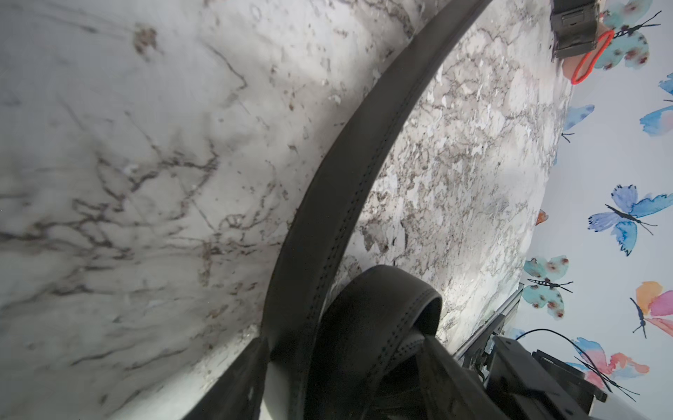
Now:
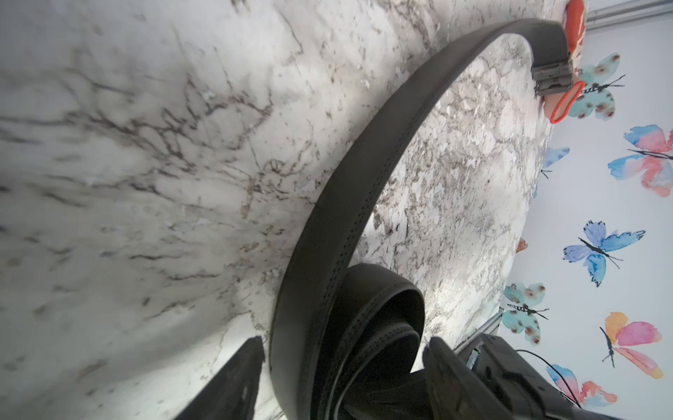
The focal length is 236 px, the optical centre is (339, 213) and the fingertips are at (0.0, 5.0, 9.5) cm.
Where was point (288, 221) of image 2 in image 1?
[260, 272]
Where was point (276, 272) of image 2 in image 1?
[254, 327]
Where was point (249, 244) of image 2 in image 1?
[216, 309]
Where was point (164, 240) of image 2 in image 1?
[111, 335]
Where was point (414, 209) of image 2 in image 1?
[412, 218]
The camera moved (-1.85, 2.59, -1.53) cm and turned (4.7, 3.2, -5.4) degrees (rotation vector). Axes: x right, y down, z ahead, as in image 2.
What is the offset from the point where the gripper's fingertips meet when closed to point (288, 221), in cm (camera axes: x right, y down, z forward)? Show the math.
Same point in image 1: (260, 272)
Lens distortion: small
With the camera's turn undone = (260, 272) rotated by (-4.7, -3.2, 5.4) degrees = (237, 286)
Disparity in y = 286 − 221 = 65 px
Pixels from centre = 286 − 213 = 73 px
Depth = (focal length × move down − pixels from centre × move ahead) / disparity = (236 × 2.59 − 73 × (-1.53)) / 65 = (611.24 − (-111.69)) / 65 = 722.93 / 65 = 11.1 cm
Right of the camera = (x − centre x) × depth / focal length = (288 − 339) × 11.1 / 236 = -2.4 cm
Down from the camera = (y − centre y) × depth / focal length = (221 − 213) × 11.1 / 236 = 0.4 cm
From the fingertips = (right, down, depth) − fingertips = (-2.4, 0.4, 11.1) − (0.0, 5.0, 9.5) = (-2.4, -4.6, 1.6) cm
Would closing now pinch that exact spot? no
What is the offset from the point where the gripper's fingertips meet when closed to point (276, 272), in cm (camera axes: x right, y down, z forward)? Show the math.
Same point in image 1: (254, 327)
Lens distortion: small
With the camera's turn undone = (254, 327) rotated by (-4.7, -3.2, 5.4) degrees = (223, 345)
Disparity in y = 345 − 272 = 73 px
Pixels from centre = 345 − 213 = 132 px
Depth = (focal length × move down − pixels from centre × move ahead) / disparity = (236 × 2.59 − 132 × (-1.53)) / 73 = (611.24 − (-201.96)) / 73 = 813.2 / 73 = 11.1 cm
Right of the camera ≈ -3.0 cm
Down from the camera ≈ 2.6 cm
From the fingertips = (right, down, depth) − fingertips = (-3.0, 2.6, 11.1) − (0.0, 5.0, 9.5) = (-3.0, -2.4, 1.6) cm
Would closing now pinch that exact spot? no
